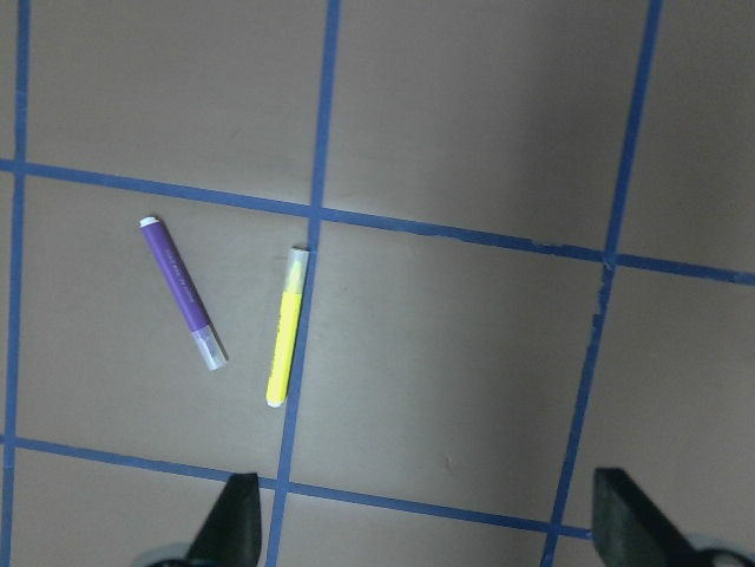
The purple pen @ 153,229 lies to the gripper's left.
The forward offset of the purple pen @ 153,229 from the gripper's fingertips along the approach axis is 28.4 cm.
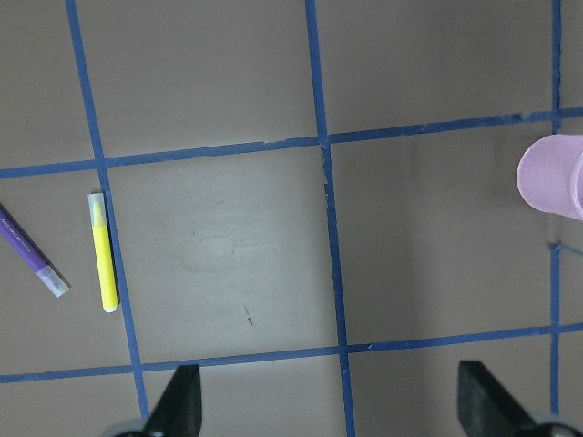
The purple pen @ 9,229 lies to the gripper's left.
The forward offset of the purple pen @ 9,229 from the gripper's fingertips along the approach axis is 29.9 cm.
